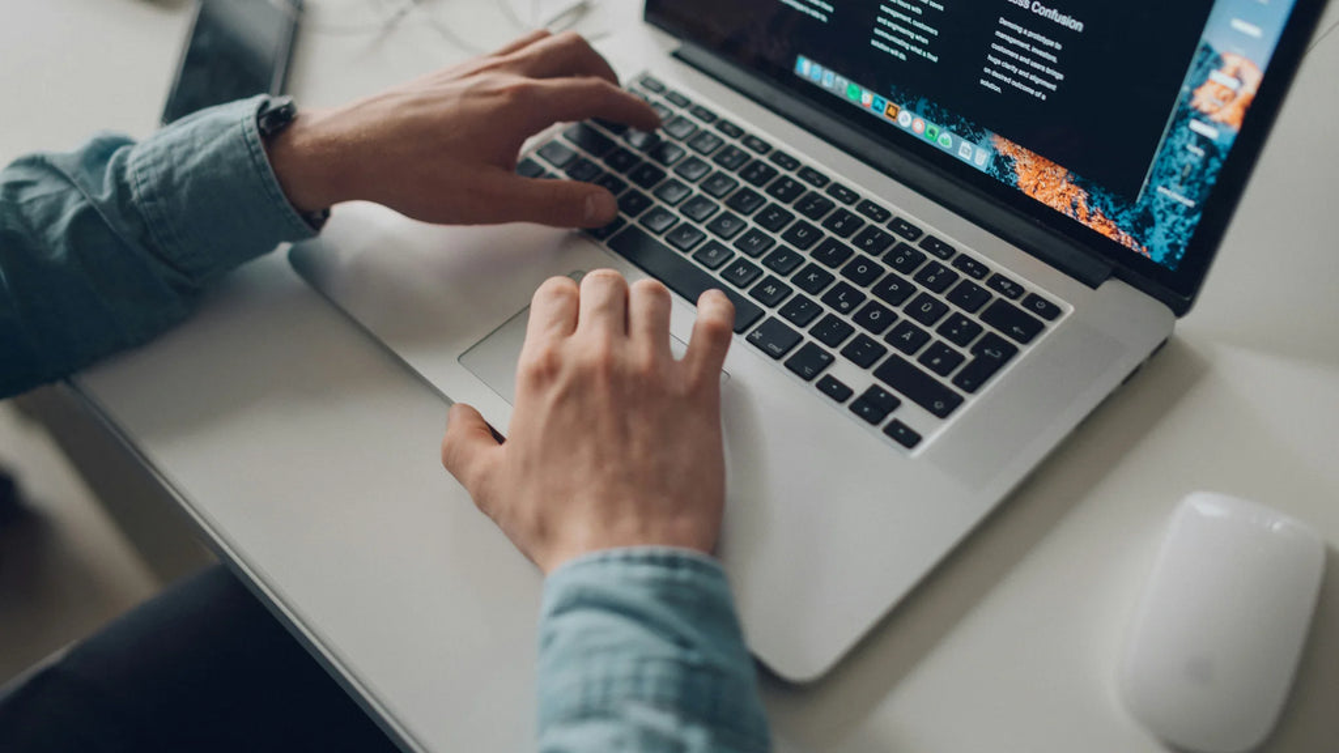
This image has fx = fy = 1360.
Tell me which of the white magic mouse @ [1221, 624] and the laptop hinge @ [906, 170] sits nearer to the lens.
the white magic mouse
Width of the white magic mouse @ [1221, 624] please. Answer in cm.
6.3 centimetres
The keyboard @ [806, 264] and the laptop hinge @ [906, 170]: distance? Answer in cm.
8.1 centimetres
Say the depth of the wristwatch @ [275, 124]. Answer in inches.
26.3 inches
